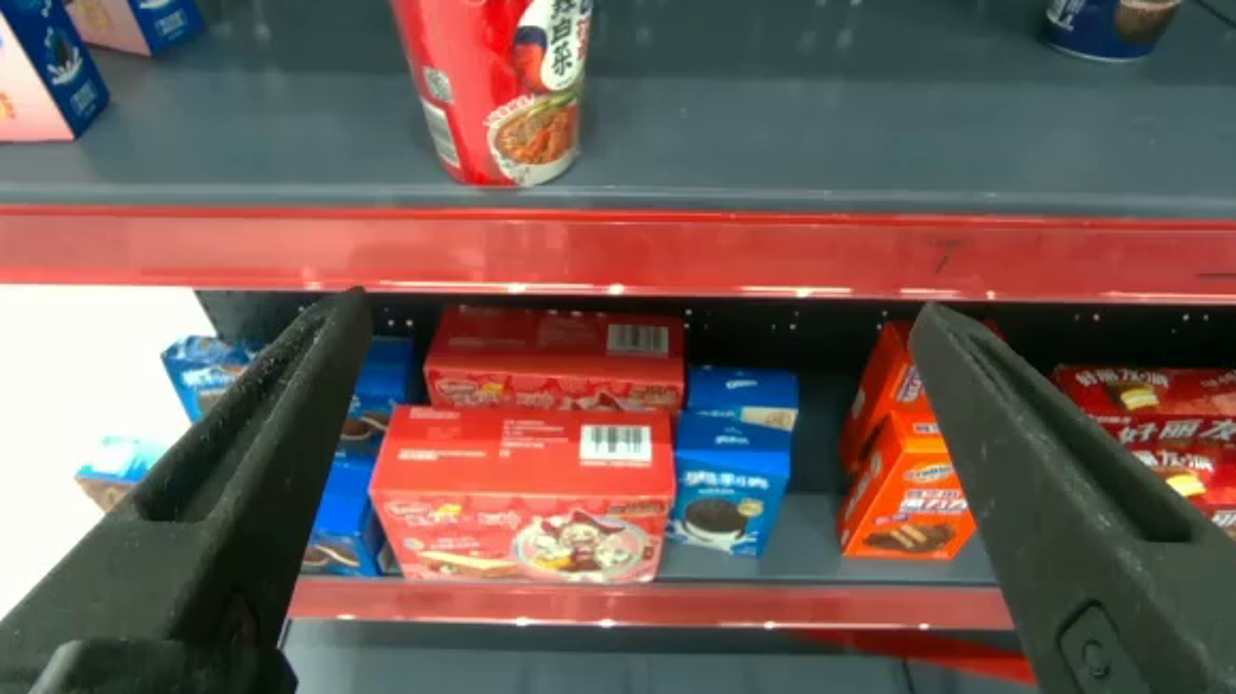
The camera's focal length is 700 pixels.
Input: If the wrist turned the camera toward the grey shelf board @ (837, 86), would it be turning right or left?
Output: right
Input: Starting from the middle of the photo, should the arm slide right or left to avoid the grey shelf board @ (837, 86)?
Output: left
